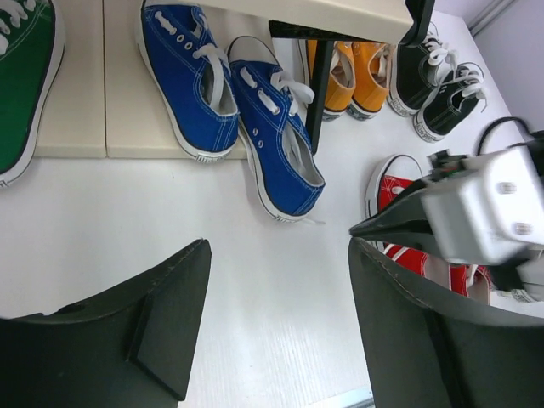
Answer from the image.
Query: Gripper's trailing side when heading for the green shoe located at x=32, y=37, camera view: right or left?
Result: Right.
Query: To come at the green shoe located at x=32, y=37 from its side facing away from the gripper, should you approach it from its right or left, in the camera's view?
Result: Left.
Query: Turn this photo upside down. Is the gripper then to the right or left of the black shelf leg located at x=324, y=53?
Result: Right.
Query: If someone slid the black shelf leg located at x=324, y=53 farther out on the gripper's same side, would it move left or right as seen by the camera?
Result: Right.
